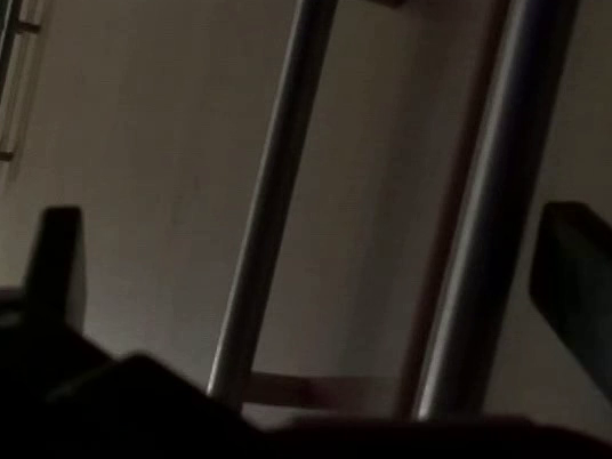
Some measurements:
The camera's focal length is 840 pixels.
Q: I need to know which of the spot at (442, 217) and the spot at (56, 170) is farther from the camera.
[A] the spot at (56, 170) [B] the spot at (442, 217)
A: A
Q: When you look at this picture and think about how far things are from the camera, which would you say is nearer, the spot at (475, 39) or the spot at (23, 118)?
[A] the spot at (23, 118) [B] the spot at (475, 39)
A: B
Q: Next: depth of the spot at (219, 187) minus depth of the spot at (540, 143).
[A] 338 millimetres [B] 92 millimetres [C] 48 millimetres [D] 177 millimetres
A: D
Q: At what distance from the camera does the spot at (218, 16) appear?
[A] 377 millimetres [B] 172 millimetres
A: A
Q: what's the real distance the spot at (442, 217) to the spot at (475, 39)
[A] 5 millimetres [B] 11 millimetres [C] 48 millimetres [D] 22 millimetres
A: C
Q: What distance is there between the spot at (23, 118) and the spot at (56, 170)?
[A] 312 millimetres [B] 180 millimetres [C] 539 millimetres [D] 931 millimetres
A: B
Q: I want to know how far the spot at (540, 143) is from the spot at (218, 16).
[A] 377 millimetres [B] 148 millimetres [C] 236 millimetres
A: C
